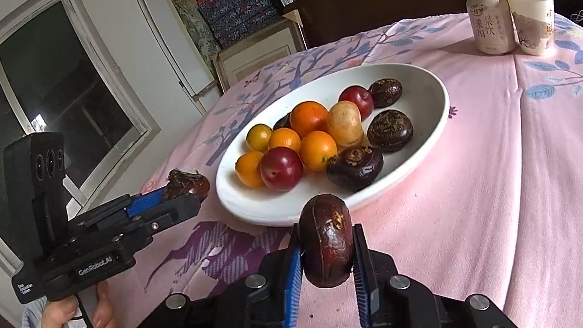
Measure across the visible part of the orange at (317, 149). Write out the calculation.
Physical size ≈ 3.3 cm
Edges: (306, 165), (328, 134)
Size in the image = √((328 − 306)² + (165 − 134)²) = 38 px
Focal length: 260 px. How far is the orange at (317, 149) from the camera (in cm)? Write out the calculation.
Depth = focal length × physical size / size in the image = 260 × 3.3 / 38 = 22.6 cm
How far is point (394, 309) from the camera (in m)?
0.070
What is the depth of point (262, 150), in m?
0.301
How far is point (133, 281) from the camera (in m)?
0.257
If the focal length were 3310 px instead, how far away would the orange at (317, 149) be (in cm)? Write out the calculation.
Depth = focal length × physical size / size in the image = 3310 × 3.3 / 38 = 287.4 cm
